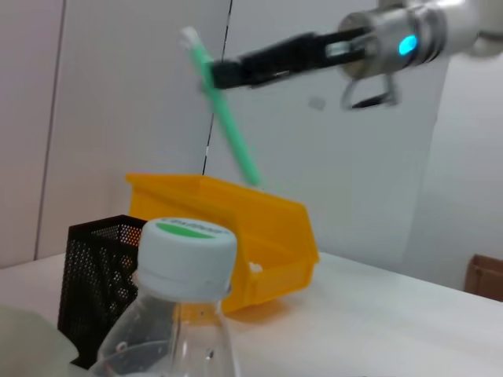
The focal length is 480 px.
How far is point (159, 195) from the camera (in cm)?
53.6
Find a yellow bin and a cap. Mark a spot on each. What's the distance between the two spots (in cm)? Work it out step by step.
Yellow bin: pixel (271, 228), depth ≈ 64.0 cm
Cap: pixel (185, 255), depth ≈ 13.7 cm
Gap across the image ≈ 6.0 cm
Depth gap = 64.0 − 13.7 = 50.3 cm
Distance = √(gap across the image² + depth gap²) = √(6.0² + 50.3²) = 50.7 cm
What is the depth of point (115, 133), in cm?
69.8
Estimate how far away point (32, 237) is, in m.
0.591
